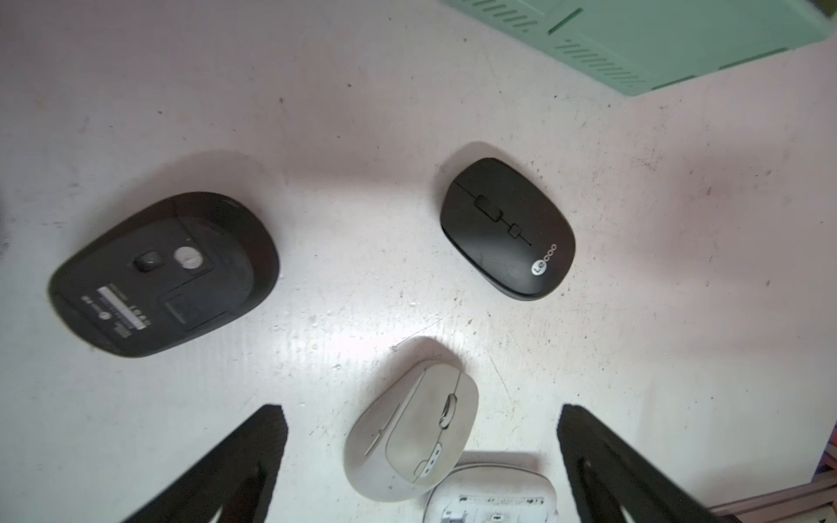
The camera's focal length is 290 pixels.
Report the depth value at the grey mouse seen at [412, 435]. In centimetres, please. Answer in a sentence. -> The camera sees the grey mouse seen at [412, 435] at a depth of 17.4 cm.
Depth to the upside-down black mouse seen at [162, 276], please. In centimetres, please. Answer in a sentence. -> From the viewpoint of this photo, the upside-down black mouse seen at [162, 276] is 12.9 cm away.
I'm curious how wide the grey mouse seen at [412, 435] is. In centimetres, please. Answer in a sentence. -> To grasp the grey mouse seen at [412, 435], the gripper must open about 6.3 cm.
What distance separates the upside-down white mouse seen at [494, 495] from the camera in centimetres? Answer in a sentence. -> Seen from the camera, the upside-down white mouse seen at [494, 495] lies at a depth of 21.5 cm.
